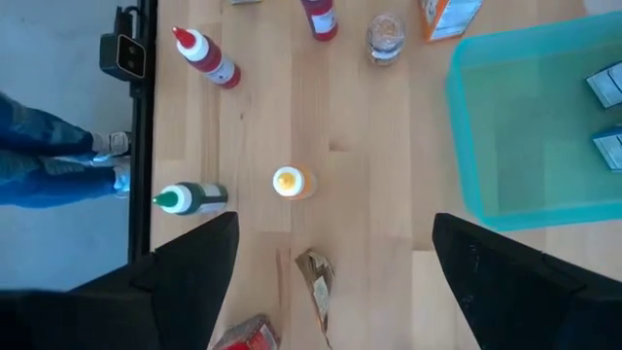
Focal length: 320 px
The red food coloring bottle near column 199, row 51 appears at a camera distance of 12.3 inches.
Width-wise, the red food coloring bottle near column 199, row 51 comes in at 1.3 inches.
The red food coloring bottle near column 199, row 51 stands 4.1 inches high.
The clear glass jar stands 2.2 inches high.
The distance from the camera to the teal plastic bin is 13.7 inches.
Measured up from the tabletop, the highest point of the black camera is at 2.2 inches.
